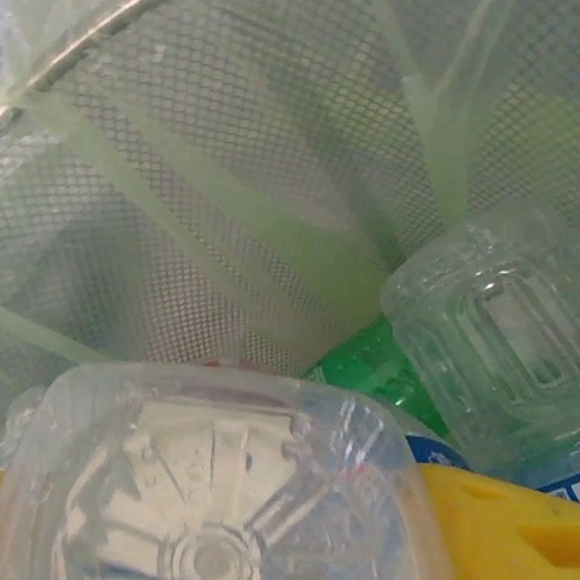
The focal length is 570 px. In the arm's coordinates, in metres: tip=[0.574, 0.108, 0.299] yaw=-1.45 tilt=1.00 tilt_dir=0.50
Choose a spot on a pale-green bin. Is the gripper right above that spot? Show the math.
Pale-green bin: pixel (219, 177)
Going straight down, the gripper lands at: (212, 495)
Gap right in the picture ≈ -0.022 m
Gap up in the picture ≈ 0.101 m
Picture right, in the arm's axes = (cos(yaw), sin(yaw)) = (cos(-1.45), sin(-1.45)) = (0.121, -0.993)
Picture up, in the arm's axes = (-sin(yaw), cos(yaw)) = (0.993, 0.121)
Move = gap right · picture right + gap up · picture up = -0.022 · (0.121, -0.993) + 0.101 · (0.993, 0.121) = (0.098, 0.034) m
New position = tip + move = (0.574, 0.108) + (0.098, 0.034) = (0.672, 0.142) m
Distance to move = √(0.098² + 0.034²) = 0.104 m
Lined up (within 0.02 m)? 0.104 ≥ 0.02, so no
